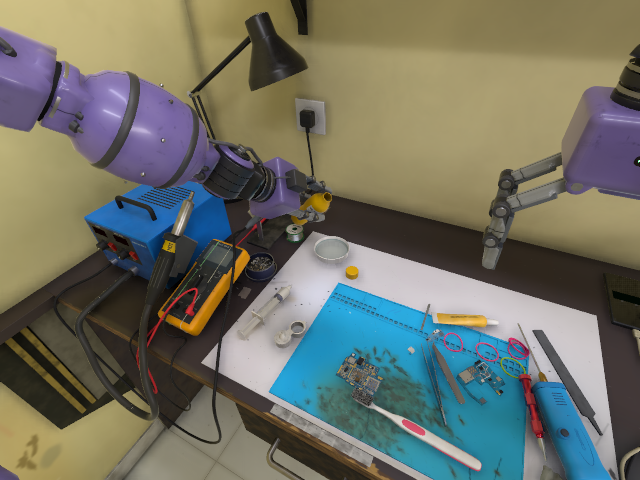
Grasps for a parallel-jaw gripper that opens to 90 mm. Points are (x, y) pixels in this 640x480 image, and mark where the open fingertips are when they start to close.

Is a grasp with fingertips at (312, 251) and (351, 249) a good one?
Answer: Yes

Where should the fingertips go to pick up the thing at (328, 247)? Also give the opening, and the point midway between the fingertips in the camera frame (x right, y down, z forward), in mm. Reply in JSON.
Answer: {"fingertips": [[312, 252], [351, 252]], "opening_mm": 90, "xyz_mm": [28, 29, 775]}

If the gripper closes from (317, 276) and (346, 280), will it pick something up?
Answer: No

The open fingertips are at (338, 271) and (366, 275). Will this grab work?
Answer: Yes

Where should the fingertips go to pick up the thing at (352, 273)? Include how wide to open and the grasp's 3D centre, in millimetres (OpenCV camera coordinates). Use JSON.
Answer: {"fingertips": [[341, 273], [363, 274]], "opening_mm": 48, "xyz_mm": [69, 73, 718]}

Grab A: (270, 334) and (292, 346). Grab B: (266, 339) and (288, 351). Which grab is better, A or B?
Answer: A

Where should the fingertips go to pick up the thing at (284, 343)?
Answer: [[279, 350], [298, 318]]

